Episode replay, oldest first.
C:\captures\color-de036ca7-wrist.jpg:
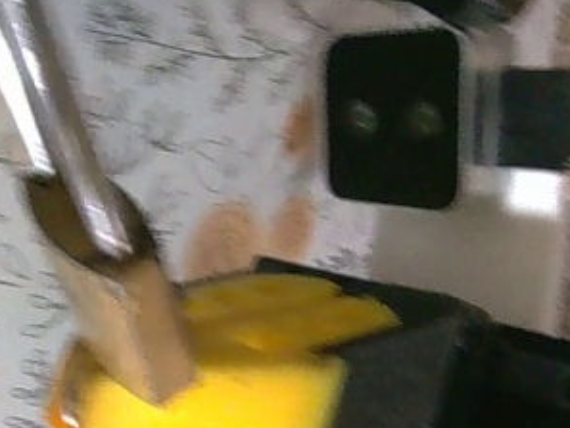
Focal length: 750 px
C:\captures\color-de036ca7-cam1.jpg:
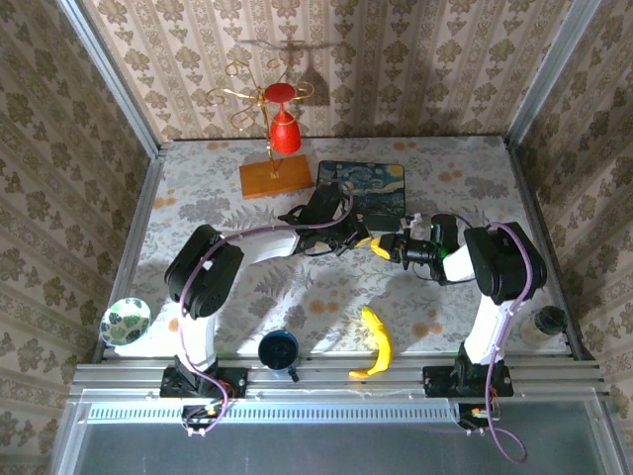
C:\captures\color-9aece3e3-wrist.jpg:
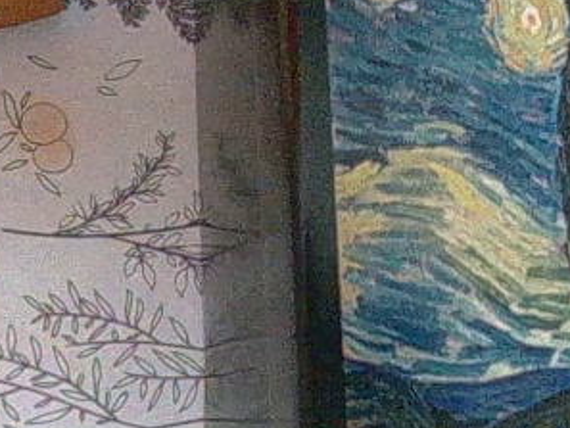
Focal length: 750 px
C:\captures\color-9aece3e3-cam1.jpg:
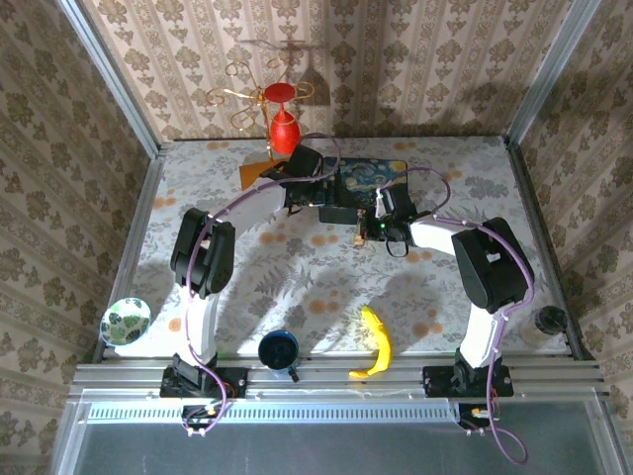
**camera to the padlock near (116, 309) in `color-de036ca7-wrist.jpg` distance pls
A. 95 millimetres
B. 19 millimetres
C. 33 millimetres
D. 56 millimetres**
A

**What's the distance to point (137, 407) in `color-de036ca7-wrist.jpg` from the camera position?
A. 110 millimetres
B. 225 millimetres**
A

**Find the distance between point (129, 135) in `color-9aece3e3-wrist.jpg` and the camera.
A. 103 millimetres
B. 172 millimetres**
B

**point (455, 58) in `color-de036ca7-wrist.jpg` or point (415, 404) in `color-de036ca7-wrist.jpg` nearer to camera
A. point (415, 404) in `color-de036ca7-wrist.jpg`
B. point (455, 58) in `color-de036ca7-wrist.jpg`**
A

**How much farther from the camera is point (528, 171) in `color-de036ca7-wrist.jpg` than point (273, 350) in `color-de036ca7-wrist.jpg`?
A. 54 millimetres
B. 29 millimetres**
A

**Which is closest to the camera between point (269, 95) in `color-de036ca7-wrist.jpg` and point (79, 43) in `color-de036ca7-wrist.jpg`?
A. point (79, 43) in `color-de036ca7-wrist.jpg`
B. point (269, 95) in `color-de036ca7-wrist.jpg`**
A

